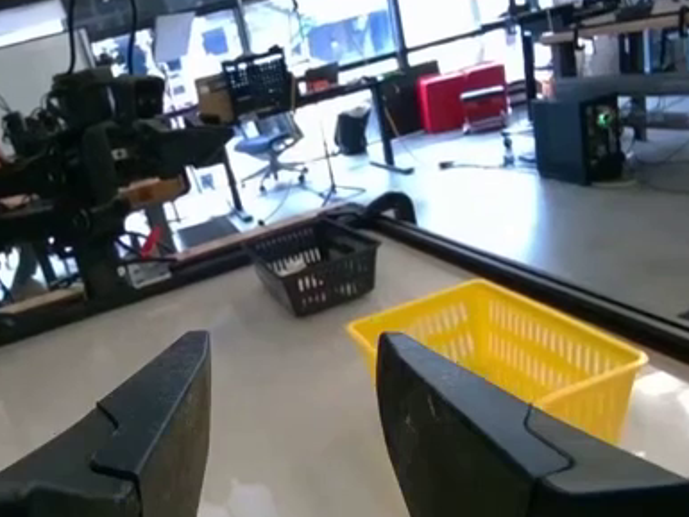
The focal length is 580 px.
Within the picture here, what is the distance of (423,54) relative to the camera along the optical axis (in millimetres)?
4213

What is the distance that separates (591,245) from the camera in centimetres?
261.3

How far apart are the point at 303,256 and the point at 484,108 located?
376.1 centimetres

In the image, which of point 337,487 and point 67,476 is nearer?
point 67,476

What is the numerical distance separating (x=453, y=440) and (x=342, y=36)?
4194 mm

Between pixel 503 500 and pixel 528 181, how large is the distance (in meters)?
3.741

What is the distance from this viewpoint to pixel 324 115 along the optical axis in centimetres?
386.9

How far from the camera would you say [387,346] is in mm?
103

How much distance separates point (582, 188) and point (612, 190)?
162mm

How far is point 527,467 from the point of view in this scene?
6.6cm

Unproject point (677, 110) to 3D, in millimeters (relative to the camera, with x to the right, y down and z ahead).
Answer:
(1959, -887, 3823)

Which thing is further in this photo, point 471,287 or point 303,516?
point 471,287

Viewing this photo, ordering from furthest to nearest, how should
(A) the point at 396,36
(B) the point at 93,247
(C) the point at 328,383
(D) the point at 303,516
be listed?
1. (A) the point at 396,36
2. (B) the point at 93,247
3. (C) the point at 328,383
4. (D) the point at 303,516

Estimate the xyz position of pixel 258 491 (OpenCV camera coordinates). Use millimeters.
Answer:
(-52, 138, 340)

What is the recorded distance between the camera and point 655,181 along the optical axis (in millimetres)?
3217

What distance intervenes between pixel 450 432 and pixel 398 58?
169.71 inches

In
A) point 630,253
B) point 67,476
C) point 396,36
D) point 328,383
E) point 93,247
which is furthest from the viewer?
point 396,36

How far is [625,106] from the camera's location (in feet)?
12.193

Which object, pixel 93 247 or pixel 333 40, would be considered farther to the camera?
pixel 333 40

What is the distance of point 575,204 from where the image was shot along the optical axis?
10.222 feet

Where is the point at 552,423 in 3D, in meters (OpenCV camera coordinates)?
(0.025, 0.021, 0.077)

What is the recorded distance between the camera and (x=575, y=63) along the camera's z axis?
3.558 metres

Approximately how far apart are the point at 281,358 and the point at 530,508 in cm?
43.6
